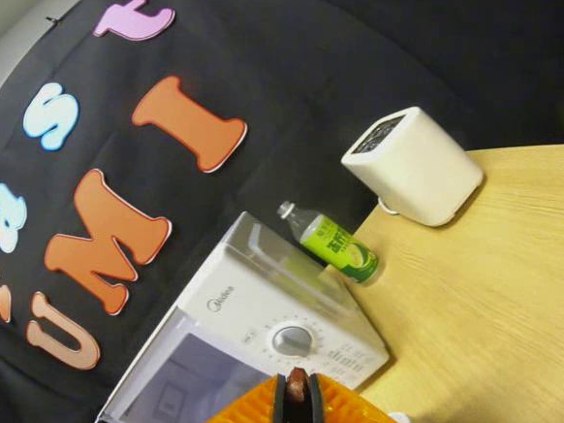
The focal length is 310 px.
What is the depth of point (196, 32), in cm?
64.5
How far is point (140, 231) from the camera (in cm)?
74.0
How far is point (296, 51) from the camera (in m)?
0.675
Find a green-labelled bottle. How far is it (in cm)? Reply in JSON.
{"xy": [324, 238], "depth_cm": 47.6}
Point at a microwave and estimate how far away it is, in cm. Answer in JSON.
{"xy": [264, 317], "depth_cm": 29.0}
